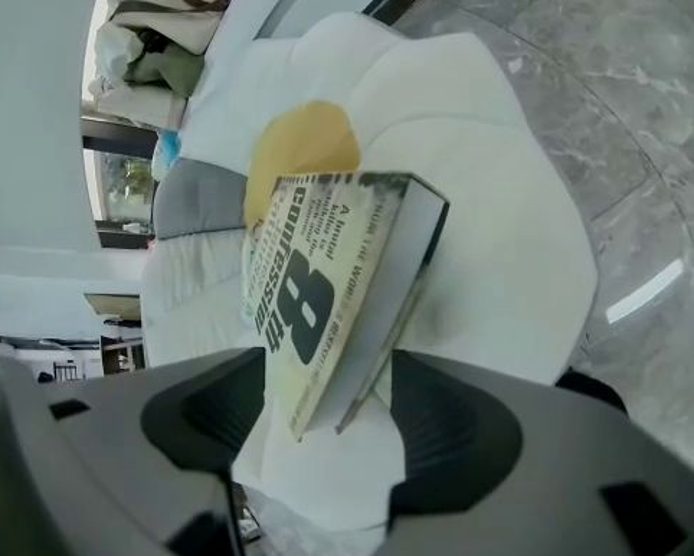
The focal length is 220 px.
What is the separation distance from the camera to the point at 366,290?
9.6 centimetres

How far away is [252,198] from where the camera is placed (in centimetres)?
43.9

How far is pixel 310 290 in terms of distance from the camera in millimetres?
139

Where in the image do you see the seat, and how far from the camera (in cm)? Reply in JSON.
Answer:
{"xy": [506, 172], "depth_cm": 11.1}

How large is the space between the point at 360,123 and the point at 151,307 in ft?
2.069

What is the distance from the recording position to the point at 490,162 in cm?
11.7

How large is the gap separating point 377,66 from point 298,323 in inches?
12.24

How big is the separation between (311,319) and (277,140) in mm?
348

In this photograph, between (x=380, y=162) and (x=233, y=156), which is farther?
(x=233, y=156)

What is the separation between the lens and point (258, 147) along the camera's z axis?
390 millimetres

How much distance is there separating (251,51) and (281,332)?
0.543 metres

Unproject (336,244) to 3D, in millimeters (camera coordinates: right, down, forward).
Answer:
(-6, -19, 121)

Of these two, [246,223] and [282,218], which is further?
[246,223]

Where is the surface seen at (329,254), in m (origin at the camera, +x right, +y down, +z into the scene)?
(-0.011, -0.014, 0.126)

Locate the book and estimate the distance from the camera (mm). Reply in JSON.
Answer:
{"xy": [333, 300], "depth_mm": 116}

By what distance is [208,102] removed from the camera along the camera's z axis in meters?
0.370

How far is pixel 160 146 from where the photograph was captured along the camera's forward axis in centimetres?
48.3

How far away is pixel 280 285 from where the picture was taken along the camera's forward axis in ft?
0.615

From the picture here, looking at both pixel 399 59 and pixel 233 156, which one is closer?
pixel 399 59
